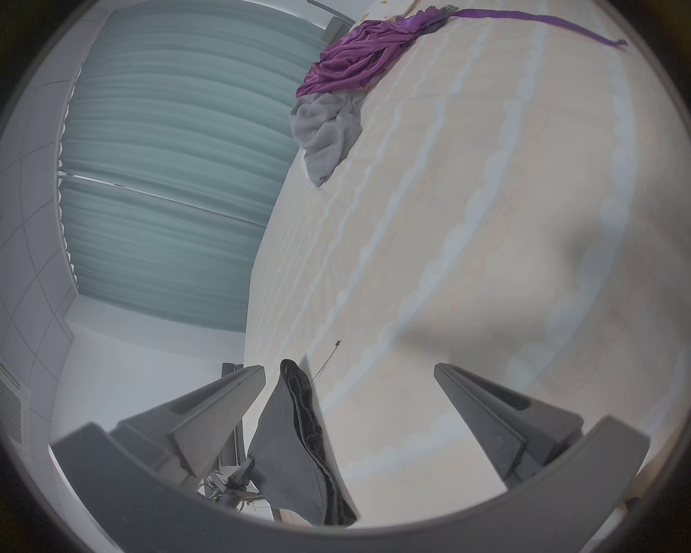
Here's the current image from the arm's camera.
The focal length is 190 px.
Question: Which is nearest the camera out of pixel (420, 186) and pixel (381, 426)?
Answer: pixel (381, 426)

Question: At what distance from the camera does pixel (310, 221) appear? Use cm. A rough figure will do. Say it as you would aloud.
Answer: thirty-six centimetres

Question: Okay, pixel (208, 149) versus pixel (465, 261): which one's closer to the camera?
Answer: pixel (465, 261)

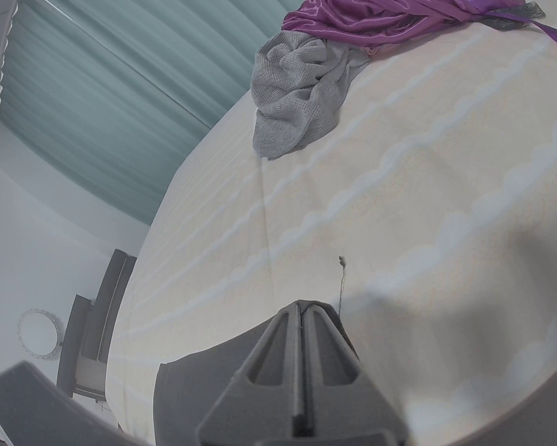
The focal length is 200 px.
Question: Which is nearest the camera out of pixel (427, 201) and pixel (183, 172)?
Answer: pixel (427, 201)

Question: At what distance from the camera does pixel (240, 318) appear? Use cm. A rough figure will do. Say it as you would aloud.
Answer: eighteen centimetres

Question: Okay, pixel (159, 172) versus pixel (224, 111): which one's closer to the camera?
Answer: pixel (224, 111)

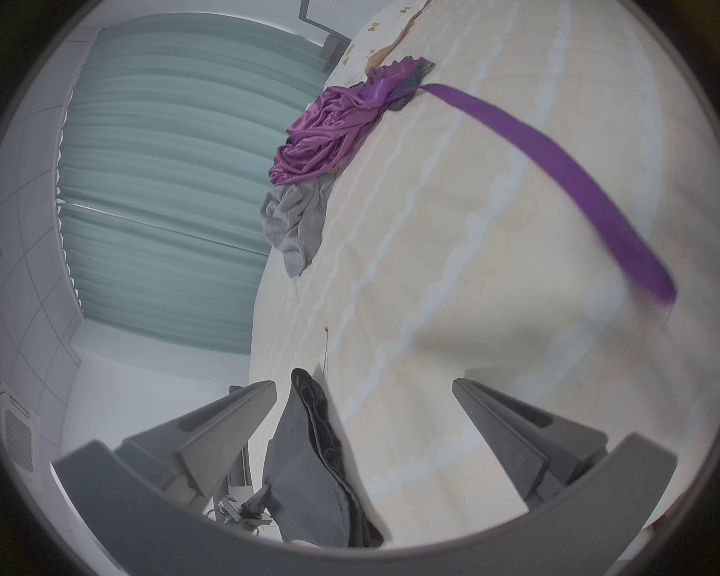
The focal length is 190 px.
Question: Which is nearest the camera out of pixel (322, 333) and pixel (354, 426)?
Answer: pixel (354, 426)

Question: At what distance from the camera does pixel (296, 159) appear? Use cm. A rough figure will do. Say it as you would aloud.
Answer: thirty-two centimetres

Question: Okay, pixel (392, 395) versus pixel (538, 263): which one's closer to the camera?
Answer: pixel (538, 263)

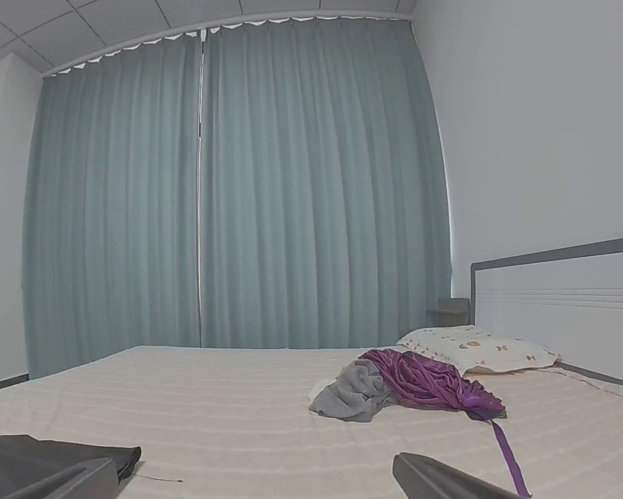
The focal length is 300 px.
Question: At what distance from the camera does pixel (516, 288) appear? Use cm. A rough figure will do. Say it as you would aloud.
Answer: one hundred thirty-three centimetres

